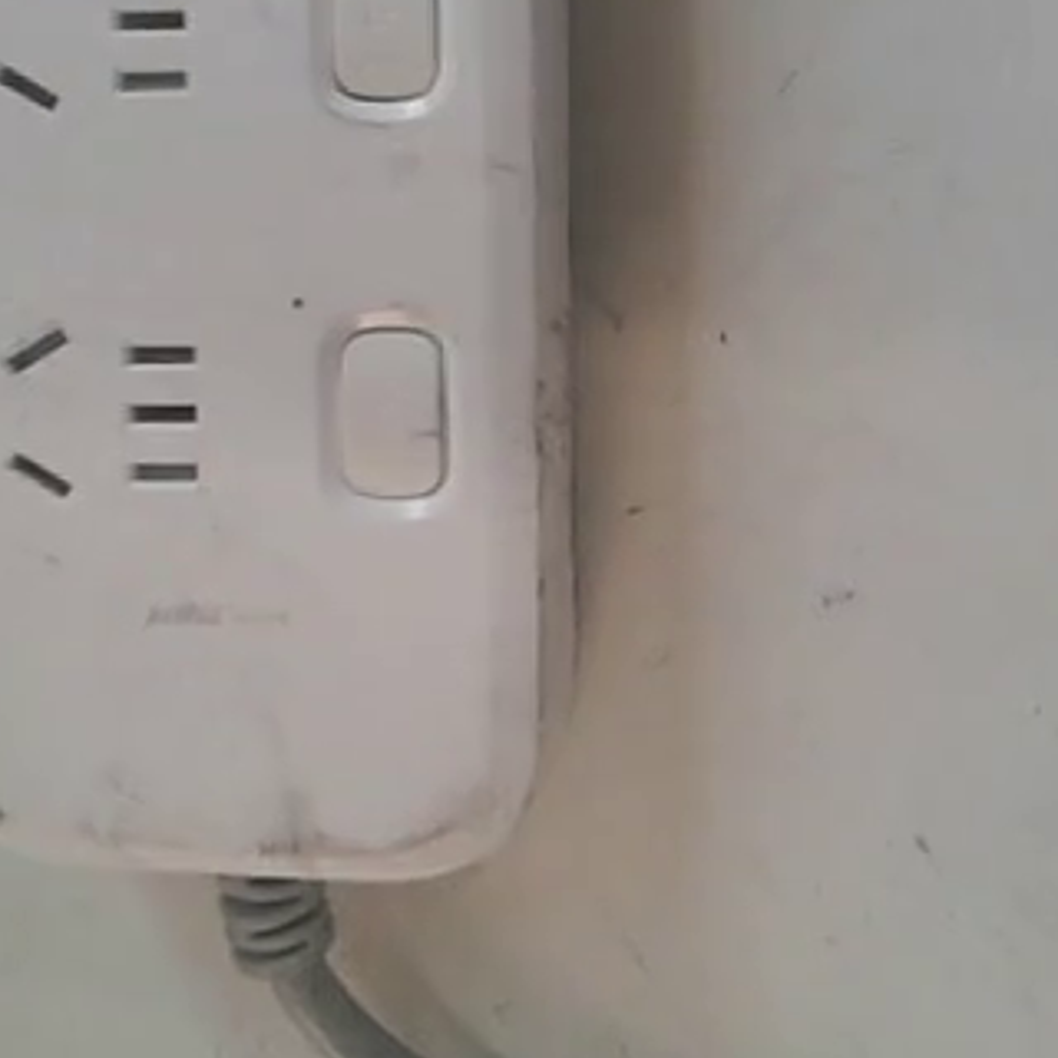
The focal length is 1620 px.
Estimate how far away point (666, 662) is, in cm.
19.2
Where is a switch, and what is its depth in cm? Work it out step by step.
Pixel: (388, 411)
Edge pixels: (390, 325), (390, 497)
Size in pixels = 497 - 325 = 172 px
Real size ≈ 1.7 cm
Distance = focal length * real size / size in pixels = 1620 * 1.7 / 172 = 16.0 cm
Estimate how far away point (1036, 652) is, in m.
0.18
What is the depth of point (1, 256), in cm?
17.0
